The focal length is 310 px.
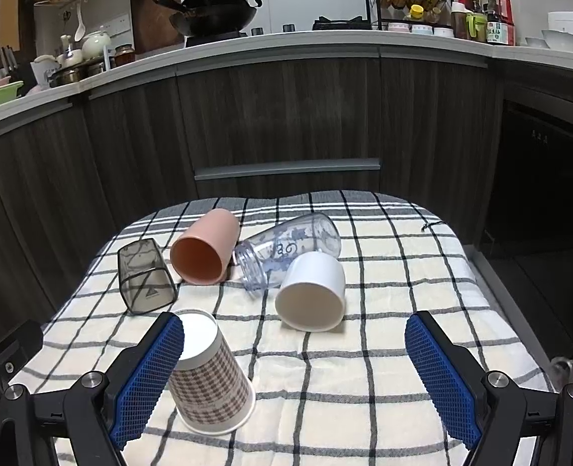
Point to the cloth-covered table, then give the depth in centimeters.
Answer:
(365, 413), 22.4 centimeters

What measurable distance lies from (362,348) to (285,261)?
0.131 m

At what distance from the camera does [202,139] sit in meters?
0.913

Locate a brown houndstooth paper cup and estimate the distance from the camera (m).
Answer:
[208,380], 0.196 m

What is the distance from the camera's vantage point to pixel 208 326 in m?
0.211

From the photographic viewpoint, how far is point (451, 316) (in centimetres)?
30.2

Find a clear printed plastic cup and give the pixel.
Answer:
[287,250]

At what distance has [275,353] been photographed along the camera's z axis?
295 mm

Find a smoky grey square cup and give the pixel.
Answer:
[144,275]

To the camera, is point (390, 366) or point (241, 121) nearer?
point (390, 366)

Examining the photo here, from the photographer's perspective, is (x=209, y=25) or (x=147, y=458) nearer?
(x=147, y=458)

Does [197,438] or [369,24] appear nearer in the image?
[197,438]

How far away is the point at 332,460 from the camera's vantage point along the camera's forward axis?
0.191m

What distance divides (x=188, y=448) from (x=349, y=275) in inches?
10.87

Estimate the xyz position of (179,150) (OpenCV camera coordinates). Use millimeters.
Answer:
(-346, -265, 933)

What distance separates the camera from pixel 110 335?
318 millimetres

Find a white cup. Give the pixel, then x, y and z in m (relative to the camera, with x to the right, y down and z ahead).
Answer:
(312,290), at (0.024, 0.053, 0.287)

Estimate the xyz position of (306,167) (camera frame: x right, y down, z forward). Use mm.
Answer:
(61, -200, 939)

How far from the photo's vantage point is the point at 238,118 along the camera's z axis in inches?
34.49

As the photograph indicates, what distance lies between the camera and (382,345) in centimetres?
28.7

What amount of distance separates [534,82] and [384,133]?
1.614ft

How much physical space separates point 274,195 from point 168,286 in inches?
25.47

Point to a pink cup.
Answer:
(204, 253)
